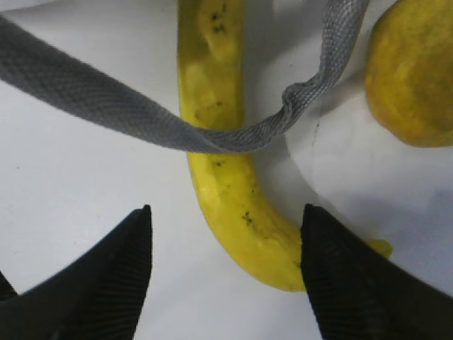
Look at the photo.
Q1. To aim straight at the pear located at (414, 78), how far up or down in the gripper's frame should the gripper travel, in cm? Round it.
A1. In the tool frame, the up-or-down offset from the tool line to the pear located at (414, 78) is 4 cm up.

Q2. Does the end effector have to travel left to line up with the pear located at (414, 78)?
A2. no

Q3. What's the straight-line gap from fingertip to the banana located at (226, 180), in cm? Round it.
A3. From the end effector fingertips to the banana located at (226, 180) it is 5 cm.

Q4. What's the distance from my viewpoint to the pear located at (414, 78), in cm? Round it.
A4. Seen from the camera, the pear located at (414, 78) lies at a depth of 15 cm.

